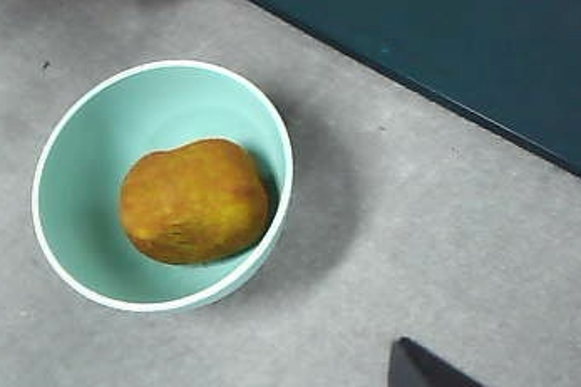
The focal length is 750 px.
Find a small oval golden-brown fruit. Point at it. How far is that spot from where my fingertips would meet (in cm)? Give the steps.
Where the fingertips would meet: pixel (186, 365), depth ≈ 12.3 cm
Small oval golden-brown fruit: pixel (191, 198), depth ≈ 33.4 cm
Forward = object depth - fingertip depth = 33.4 - 12.3 = 21.1 cm
Right of the fingertips ≈ 0.4 cm
Down from the fingertips ≈ -2.3 cm
Distance = √(forward² + right² + down²) = √(21.1² + 0.4² + (-2.3)²) = 21.2 cm
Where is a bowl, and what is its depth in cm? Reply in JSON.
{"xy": [169, 103], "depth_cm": 37.3}
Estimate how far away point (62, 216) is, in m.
0.350
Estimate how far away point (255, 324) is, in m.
0.353
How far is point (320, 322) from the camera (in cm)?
34.5
